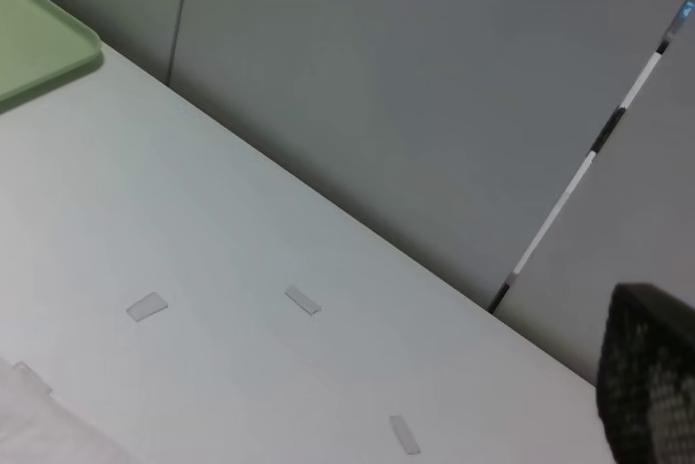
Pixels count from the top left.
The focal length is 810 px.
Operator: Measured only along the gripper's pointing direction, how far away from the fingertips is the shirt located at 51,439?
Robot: 28.5 centimeters more.
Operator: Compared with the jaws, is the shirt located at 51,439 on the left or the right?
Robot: The answer is left.
